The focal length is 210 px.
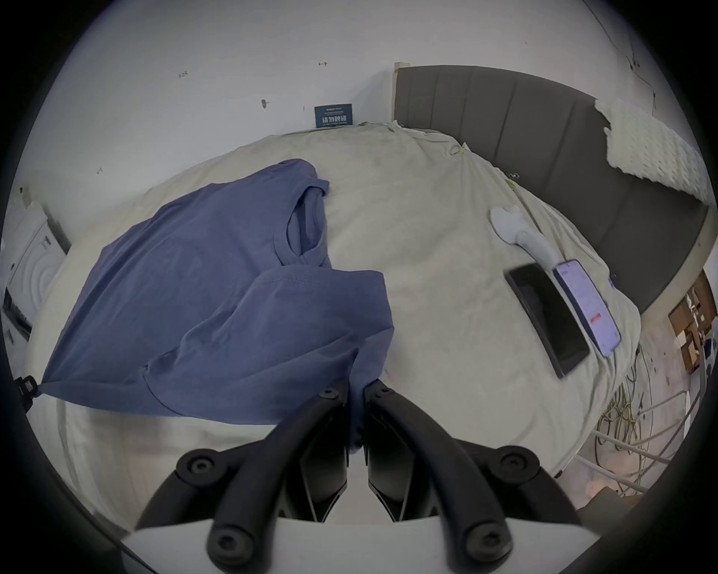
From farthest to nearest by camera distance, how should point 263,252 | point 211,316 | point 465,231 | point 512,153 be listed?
point 512,153
point 465,231
point 263,252
point 211,316

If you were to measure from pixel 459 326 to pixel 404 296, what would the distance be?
0.065 m

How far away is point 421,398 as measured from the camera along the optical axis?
160mm

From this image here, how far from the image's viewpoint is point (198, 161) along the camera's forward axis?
2.264 ft

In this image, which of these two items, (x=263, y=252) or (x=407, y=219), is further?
(x=407, y=219)

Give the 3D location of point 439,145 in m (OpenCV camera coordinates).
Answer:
(0.227, -0.401, 0.487)

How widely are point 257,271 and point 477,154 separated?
0.592 metres

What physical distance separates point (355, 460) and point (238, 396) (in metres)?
0.109

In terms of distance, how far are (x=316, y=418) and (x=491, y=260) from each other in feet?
0.903

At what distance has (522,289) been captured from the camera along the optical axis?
21.7 centimetres

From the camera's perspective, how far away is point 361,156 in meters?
0.440

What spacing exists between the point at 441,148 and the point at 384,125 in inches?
14.60

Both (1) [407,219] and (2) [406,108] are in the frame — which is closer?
(1) [407,219]

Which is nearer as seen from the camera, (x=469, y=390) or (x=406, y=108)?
(x=469, y=390)

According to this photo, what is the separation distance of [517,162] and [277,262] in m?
0.527

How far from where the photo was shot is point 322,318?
0.178 meters

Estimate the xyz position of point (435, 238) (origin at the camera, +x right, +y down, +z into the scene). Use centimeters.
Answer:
(10.0, -6.4, 26.3)

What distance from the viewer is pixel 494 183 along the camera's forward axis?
344 mm

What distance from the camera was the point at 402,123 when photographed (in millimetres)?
715

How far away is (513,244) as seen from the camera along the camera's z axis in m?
0.265

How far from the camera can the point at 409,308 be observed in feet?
0.687

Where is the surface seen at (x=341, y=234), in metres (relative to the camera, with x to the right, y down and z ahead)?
(-0.024, -0.070, 0.271)

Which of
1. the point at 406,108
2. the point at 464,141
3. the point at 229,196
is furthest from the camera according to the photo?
the point at 406,108
